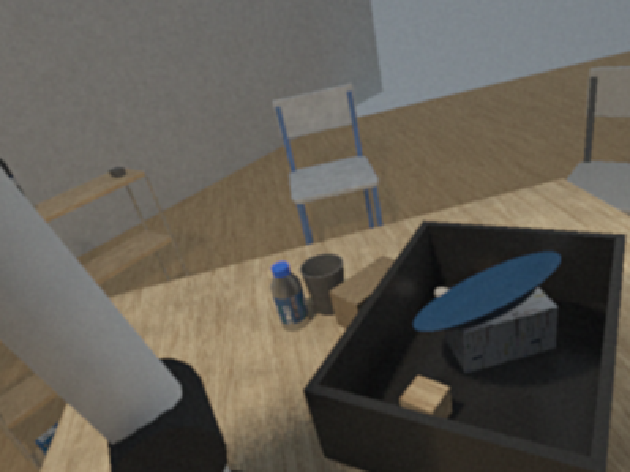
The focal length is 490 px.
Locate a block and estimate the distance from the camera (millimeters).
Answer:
(428, 398), 578 millimeters

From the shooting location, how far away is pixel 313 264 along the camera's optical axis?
86.0 centimetres

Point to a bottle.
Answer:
[289, 297]

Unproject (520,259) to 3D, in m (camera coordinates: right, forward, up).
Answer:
(0.286, 0.662, -0.034)

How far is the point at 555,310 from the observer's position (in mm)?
630

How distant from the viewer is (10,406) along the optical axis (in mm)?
1733

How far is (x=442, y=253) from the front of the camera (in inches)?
32.33

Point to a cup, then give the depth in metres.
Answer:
(322, 284), 0.803 metres

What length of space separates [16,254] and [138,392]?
140 mm

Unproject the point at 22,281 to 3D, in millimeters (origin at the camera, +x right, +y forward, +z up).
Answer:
(-188, 324, -31)

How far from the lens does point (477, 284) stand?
2.254 ft

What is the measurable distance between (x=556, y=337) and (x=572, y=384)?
91 mm

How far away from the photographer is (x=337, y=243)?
106.5cm

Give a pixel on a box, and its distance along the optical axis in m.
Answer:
(507, 335), 0.637 m

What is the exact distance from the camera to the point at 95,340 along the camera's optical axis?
1.188ft

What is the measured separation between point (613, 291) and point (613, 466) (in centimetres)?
19.9

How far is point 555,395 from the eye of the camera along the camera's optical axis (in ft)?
1.95
